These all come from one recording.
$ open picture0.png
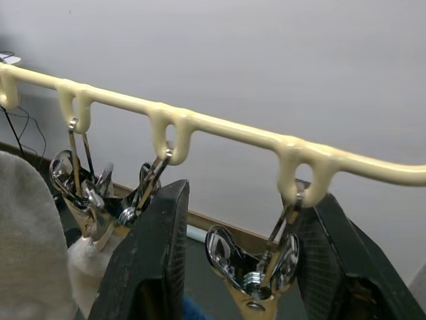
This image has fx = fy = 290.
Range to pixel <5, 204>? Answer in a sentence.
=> The picture puts pixel <5, 204> at a depth of 14.3 centimetres.
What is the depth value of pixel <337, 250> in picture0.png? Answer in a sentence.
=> Pixel <337, 250> in picture0.png has a depth from the camera of 6.5 centimetres.
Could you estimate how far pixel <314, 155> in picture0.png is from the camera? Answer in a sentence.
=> Pixel <314, 155> in picture0.png has a depth from the camera of 7.1 centimetres.
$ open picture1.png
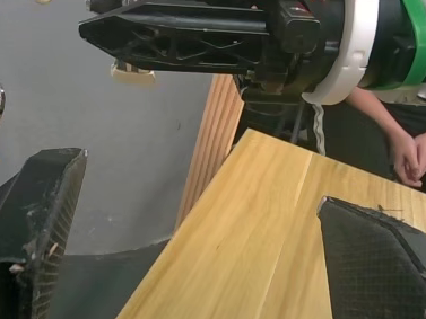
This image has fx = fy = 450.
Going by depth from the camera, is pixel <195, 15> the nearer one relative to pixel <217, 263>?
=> Yes
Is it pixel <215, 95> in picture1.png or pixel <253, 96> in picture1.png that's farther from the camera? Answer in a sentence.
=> When pixel <215, 95> in picture1.png and pixel <253, 96> in picture1.png are compared by camera distance, the farther is pixel <215, 95> in picture1.png.
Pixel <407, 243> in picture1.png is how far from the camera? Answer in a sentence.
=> The picture puts pixel <407, 243> in picture1.png at a depth of 8.0 centimetres.
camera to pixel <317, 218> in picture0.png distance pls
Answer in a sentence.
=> Pixel <317, 218> in picture0.png has a depth from the camera of 7.3 centimetres.
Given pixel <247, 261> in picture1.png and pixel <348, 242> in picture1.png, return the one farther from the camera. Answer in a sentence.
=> Between pixel <247, 261> in picture1.png and pixel <348, 242> in picture1.png, the object deeper in the scene is pixel <247, 261> in picture1.png.
